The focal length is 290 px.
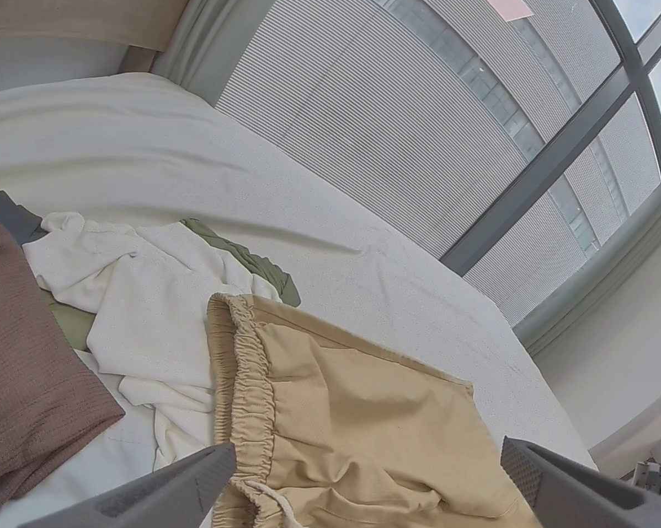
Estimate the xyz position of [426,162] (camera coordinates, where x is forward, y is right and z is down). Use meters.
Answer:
(1.249, 0.430, -0.476)

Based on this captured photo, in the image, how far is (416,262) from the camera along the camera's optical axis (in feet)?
3.144

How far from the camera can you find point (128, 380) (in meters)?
0.150

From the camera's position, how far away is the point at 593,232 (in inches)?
53.29

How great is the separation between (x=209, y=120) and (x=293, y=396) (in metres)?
0.849

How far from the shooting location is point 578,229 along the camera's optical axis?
134.3 cm

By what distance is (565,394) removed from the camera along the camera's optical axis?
1.407 metres

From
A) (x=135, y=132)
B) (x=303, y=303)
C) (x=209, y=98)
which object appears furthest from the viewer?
(x=209, y=98)

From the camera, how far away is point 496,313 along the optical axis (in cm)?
130.7

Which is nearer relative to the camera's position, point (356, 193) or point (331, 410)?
point (331, 410)

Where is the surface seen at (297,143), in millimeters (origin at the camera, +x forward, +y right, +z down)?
(1153, -142, -498)

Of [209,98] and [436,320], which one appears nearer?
[436,320]

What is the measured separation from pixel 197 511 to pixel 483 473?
0.418 metres

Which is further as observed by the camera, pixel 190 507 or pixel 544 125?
pixel 544 125

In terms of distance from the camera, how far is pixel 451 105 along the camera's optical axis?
111.8 cm

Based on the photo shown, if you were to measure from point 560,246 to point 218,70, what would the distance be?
6.290 ft

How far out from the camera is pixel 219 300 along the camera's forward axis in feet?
0.678

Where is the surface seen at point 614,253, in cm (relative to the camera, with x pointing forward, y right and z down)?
(125.7, 172.5, -12.9)

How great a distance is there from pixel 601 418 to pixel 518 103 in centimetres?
191.5

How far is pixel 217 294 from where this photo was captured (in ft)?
0.684

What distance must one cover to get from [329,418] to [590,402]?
211.5 centimetres

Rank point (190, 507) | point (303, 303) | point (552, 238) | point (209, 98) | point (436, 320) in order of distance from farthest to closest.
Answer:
point (552, 238) > point (209, 98) > point (436, 320) > point (303, 303) > point (190, 507)

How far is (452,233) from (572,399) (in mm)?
1413
